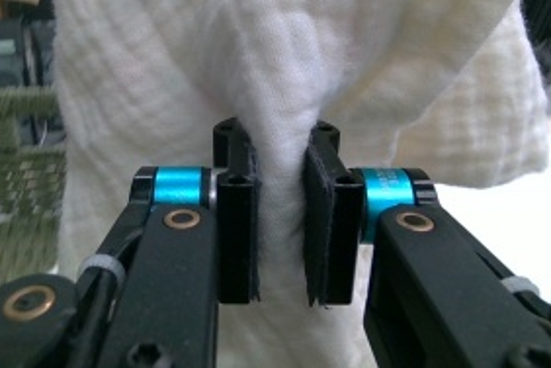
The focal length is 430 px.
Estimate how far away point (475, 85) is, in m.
0.12
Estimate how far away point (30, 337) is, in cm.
4.9
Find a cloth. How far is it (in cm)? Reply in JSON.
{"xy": [284, 12], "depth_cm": 9.4}
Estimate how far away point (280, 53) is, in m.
0.09
